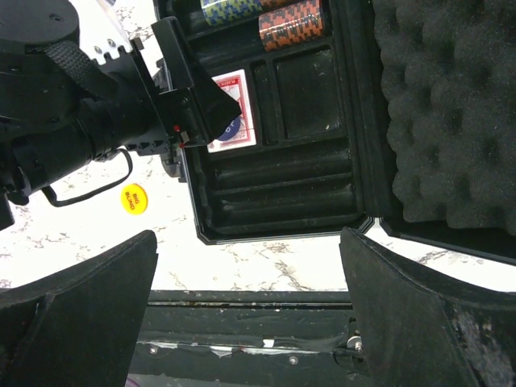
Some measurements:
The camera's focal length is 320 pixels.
fingertips to the lid near (351, 135): 227 millimetres
